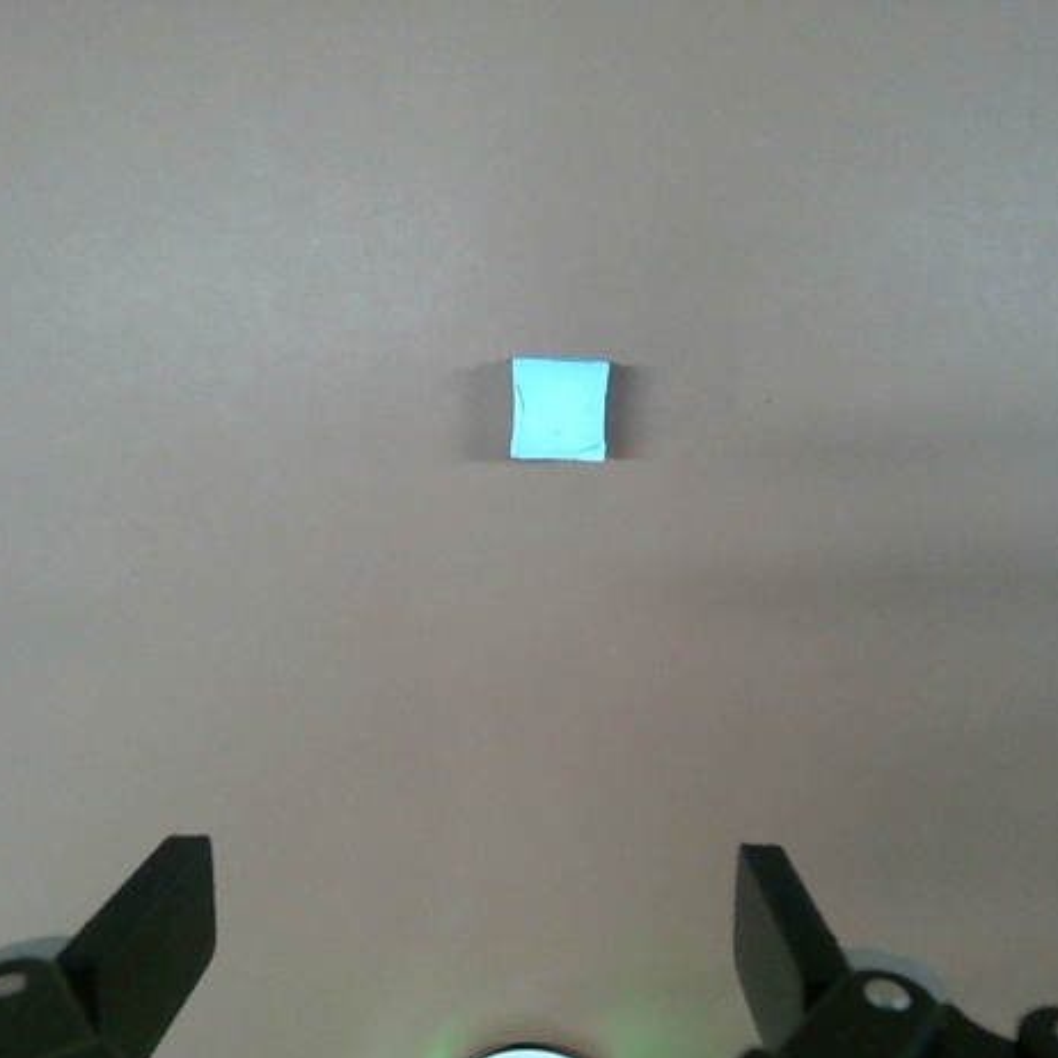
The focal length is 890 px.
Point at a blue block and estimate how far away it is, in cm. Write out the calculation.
Pixel: (557, 390)
Edges: (558, 458), (561, 359)
Span in pixels = √((561 − 558)² + (458 − 359)²) = 99 px
Physical span ≈ 6.5 cm
Depth = focal length × physical span ÷ span in pixels = 890 × 6.5 ÷ 99 = 58.4 cm
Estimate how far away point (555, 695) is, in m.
0.652
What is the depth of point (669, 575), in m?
0.629
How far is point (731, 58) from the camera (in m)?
0.552
